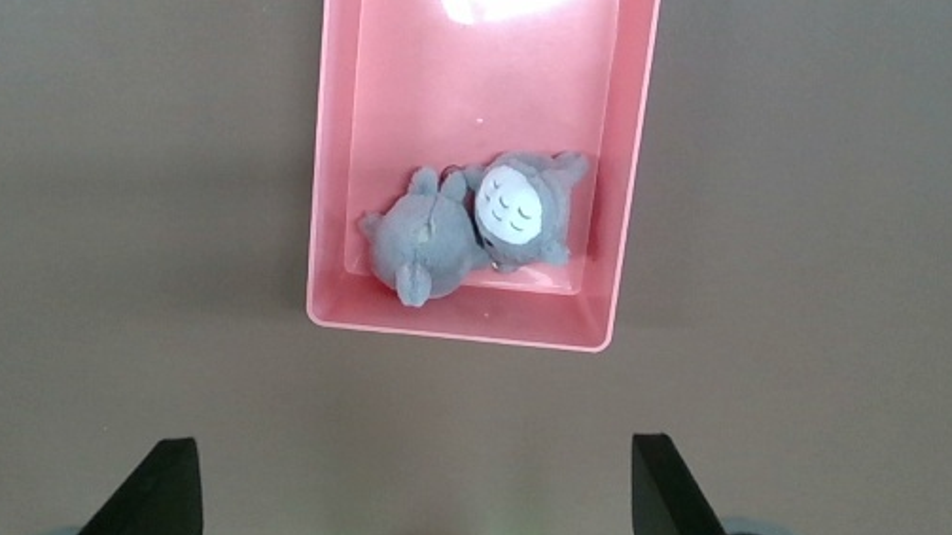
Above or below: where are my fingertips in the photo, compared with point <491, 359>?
below
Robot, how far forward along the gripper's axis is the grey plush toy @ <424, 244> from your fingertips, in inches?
16.9
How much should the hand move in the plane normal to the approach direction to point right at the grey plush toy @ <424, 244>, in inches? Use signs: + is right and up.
(-0.7, -1.6)
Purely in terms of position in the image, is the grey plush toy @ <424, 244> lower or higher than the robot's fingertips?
higher
